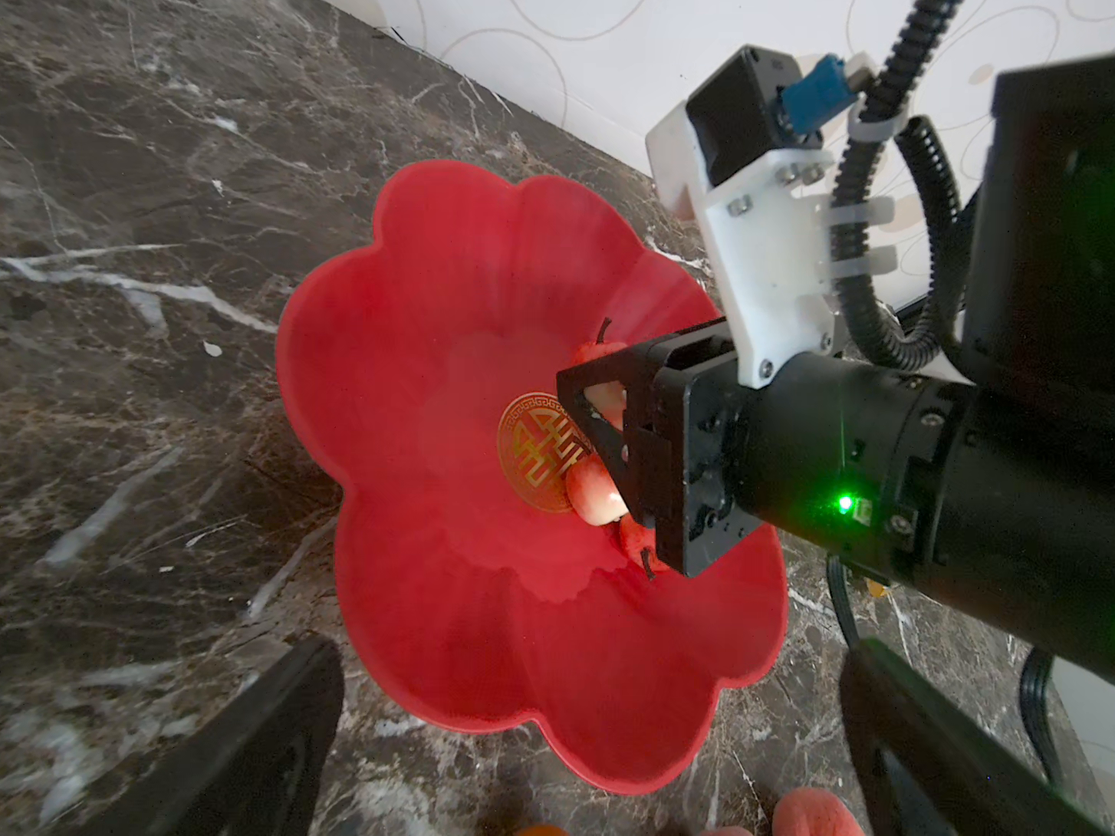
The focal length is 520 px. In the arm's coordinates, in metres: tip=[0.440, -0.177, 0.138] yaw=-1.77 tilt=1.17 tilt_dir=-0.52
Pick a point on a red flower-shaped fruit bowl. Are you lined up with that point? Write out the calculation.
Red flower-shaped fruit bowl: pixel (511, 623)
Spot straight below the gripper: (433, 694)
Offset right in the image ~ 0.042 m
Offset up in the image ~ 0.026 m
Image right, in the arm's axes = (cos(yaw), sin(yaw)) = (cos(-1.77), sin(-1.77)) = (-0.198, -0.980)
Image up, in the arm's axes = (-sin(yaw), cos(yaw)) = (0.980, -0.198)
Move = offset right * image right + offset up * image up = 0.042 * (-0.198, -0.980) + 0.026 * (0.980, -0.198) = (0.017, -0.046) m
New position = tip + move = (0.440, -0.177) + (0.017, -0.046) = (0.457, -0.223) m
Distance to move = sqrt(0.017**2 + (-0.046)**2) = 0.049 m
Lined up (within 0.02 m)? 0.049 >= 0.02, so no
